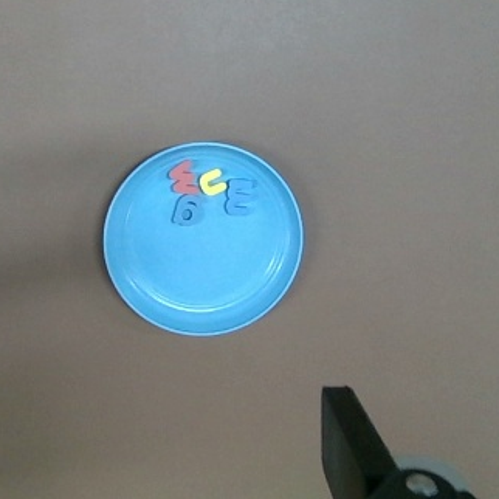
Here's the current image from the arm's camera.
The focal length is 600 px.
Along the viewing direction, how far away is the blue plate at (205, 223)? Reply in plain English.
It's 60.9cm away.
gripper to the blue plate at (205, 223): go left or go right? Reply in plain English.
Right, no doubt.
